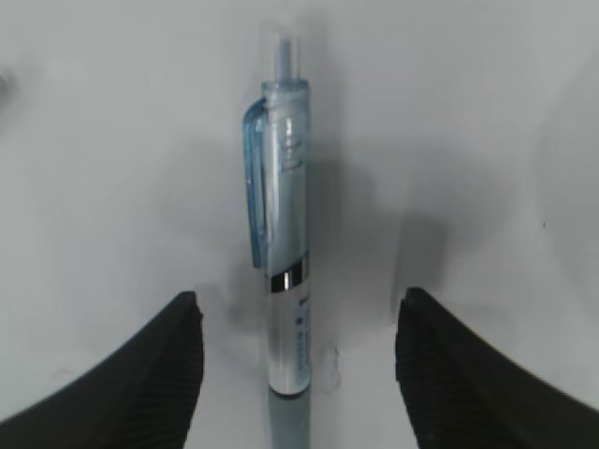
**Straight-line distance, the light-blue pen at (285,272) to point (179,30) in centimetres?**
6.2

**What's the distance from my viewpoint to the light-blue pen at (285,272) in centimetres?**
11.5

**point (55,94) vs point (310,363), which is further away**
point (310,363)

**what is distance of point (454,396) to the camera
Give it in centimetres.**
8.2

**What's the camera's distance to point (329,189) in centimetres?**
11.8

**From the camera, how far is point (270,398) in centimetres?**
13.1

